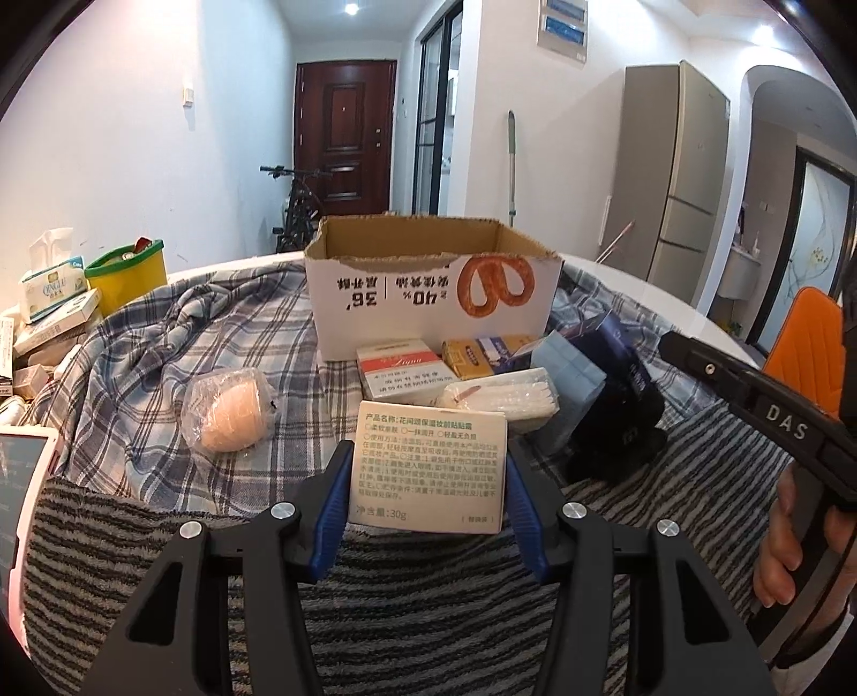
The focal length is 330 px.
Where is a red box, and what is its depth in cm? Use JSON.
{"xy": [399, 377], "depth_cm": 21.2}
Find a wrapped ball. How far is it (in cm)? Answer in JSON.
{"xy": [228, 416], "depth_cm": 17.2}
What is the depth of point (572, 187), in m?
1.53
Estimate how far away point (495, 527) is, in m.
0.09
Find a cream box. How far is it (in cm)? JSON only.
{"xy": [428, 472], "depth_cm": 10.0}
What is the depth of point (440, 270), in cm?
24.6
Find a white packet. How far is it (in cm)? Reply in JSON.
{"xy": [504, 399], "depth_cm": 15.3}
